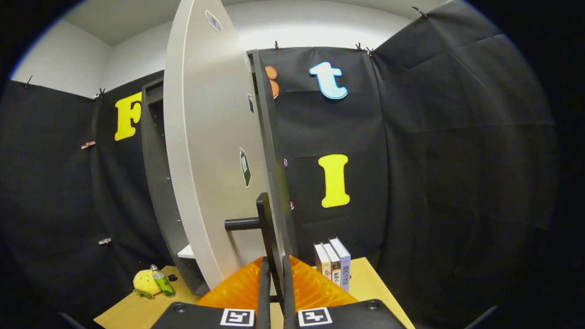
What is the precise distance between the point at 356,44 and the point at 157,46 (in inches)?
51.88

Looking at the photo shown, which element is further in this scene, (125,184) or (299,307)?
(125,184)

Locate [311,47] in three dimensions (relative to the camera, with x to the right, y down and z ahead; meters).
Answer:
(0.125, -0.780, 0.959)

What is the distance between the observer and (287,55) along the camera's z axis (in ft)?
3.078

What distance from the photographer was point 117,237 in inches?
29.27

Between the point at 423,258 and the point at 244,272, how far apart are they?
1.120 m

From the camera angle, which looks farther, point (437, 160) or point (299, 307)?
point (437, 160)

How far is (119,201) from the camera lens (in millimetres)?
766

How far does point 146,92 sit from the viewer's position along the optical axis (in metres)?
0.451

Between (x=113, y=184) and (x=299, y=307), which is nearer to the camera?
(x=299, y=307)

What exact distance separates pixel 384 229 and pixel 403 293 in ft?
1.809

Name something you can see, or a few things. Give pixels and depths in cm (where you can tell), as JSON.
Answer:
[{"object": "yellow toy", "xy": [144, 282], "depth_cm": 50.3}, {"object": "cabinet door", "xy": [209, 154]}]

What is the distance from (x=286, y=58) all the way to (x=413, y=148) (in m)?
0.860

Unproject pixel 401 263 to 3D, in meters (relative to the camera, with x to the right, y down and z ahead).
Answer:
(0.688, 0.676, 0.935)

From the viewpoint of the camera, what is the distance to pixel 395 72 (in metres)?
0.866

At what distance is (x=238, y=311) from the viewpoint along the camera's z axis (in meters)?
0.058

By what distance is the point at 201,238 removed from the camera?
0.304 feet

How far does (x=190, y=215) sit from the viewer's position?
0.302ft
